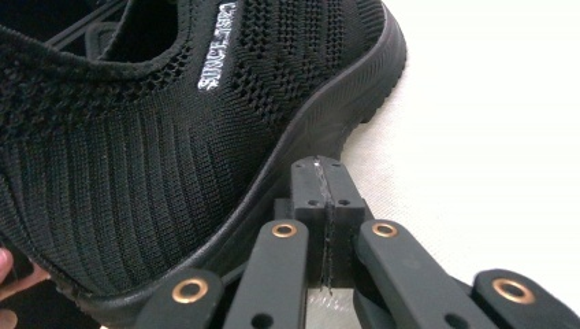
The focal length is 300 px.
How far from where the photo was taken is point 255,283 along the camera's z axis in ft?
0.188

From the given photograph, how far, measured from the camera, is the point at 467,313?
4.9cm

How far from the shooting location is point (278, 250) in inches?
2.61

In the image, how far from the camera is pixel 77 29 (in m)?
1.094

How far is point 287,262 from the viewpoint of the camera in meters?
0.063

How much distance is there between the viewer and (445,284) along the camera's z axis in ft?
0.183
